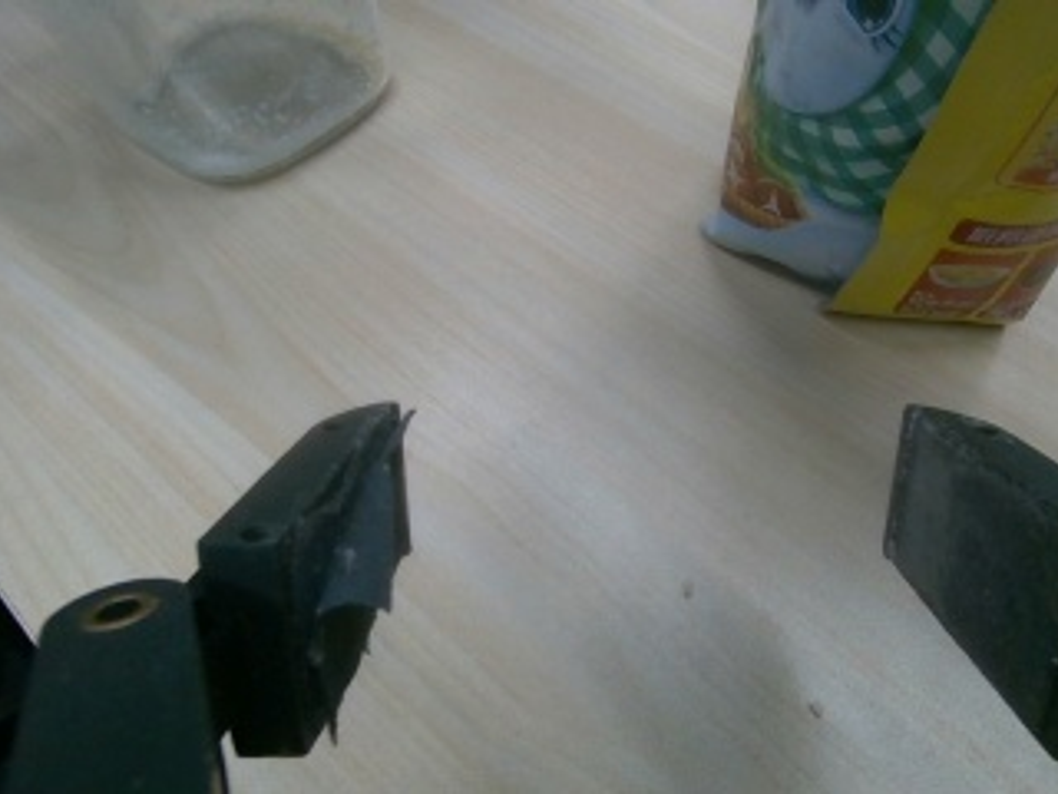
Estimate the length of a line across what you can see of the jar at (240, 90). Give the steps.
Physical size ≈ 9.1 cm
Edges: (94, 90), (381, 90)
Size in the image = 381 - 94 = 287 px
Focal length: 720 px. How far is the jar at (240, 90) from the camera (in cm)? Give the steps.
Distance from the camera = focal length * physical size / size in the image = 720 * 9.1 / 287 = 22.8 cm
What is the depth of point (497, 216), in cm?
19.1
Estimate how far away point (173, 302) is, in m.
0.18
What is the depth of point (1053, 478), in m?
0.07
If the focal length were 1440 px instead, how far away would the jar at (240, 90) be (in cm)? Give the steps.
Distance from the camera = focal length * physical size / size in the image = 1440 * 9.1 / 287 = 45.7 cm
